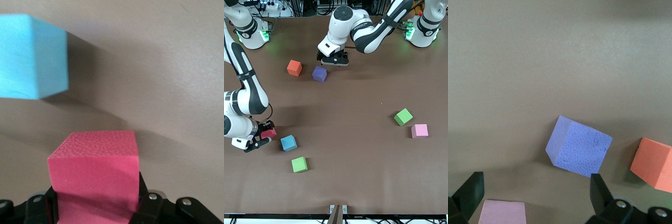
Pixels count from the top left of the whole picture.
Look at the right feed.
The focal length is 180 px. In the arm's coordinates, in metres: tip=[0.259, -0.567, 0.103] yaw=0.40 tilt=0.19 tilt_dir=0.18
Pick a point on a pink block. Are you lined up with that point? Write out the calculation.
Pink block: pixel (502, 212)
Going straight down, the gripper lands at: (528, 146)
Error right in the picture: about -0.041 m
Error up in the picture: about -0.086 m
Picture right, in the arm's axes = (cos(yaw), sin(yaw)) = (cos(0.40), sin(0.40)) = (0.921, 0.389)
Picture up, in the arm's axes = (-sin(yaw), cos(yaw)) = (-0.389, 0.921)
Move = error right * picture right + error up * picture up = -0.041 * (0.921, 0.389) + (-0.086) * (-0.389, 0.921) = (-0.004, -0.095) m
Target = tip + move = (0.259, -0.567) + (-0.004, -0.095) = (0.255, -0.662) m
Distance to move = sqrt((-0.004)^2 + (-0.095)^2) = 0.095 m
Lined up (within 0.02 m)? 0.095 >= 0.02, so no
